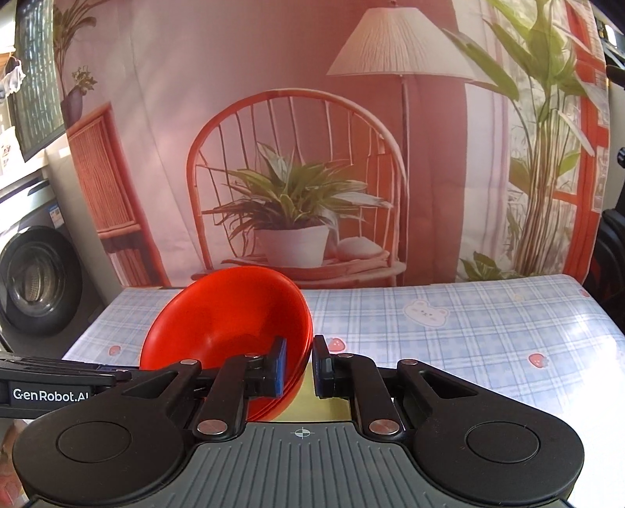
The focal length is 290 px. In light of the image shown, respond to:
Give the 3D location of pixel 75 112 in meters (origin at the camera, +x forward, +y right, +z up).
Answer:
(0.448, -0.519, 0.373)

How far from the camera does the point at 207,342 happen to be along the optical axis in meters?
0.196

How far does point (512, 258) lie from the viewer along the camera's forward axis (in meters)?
0.500

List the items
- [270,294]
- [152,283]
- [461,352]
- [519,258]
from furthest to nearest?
[152,283] → [519,258] → [461,352] → [270,294]

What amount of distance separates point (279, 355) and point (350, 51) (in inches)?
17.91

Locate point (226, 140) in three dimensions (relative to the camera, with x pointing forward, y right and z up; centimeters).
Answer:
(46.6, -12.9, 23.3)

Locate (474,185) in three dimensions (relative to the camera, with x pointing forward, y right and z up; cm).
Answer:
(44.2, 31.4, 15.9)

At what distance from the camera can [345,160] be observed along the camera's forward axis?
462 millimetres

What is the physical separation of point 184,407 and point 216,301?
13.0cm

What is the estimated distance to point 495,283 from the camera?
0.410 m

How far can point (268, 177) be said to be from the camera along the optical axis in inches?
19.59

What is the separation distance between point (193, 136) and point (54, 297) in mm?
1159

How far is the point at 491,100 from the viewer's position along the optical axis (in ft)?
1.134

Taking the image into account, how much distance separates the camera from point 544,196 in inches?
16.02

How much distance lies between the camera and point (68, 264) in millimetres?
1053

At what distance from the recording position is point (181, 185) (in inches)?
20.89

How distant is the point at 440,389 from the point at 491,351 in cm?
30.3

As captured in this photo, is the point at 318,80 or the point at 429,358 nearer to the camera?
the point at 429,358

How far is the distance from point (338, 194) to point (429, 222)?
0.181m

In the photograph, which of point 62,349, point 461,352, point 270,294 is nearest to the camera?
point 270,294

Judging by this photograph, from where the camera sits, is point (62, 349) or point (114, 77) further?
point (62, 349)

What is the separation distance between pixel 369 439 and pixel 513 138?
1.829ft

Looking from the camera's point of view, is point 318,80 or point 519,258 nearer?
point 318,80
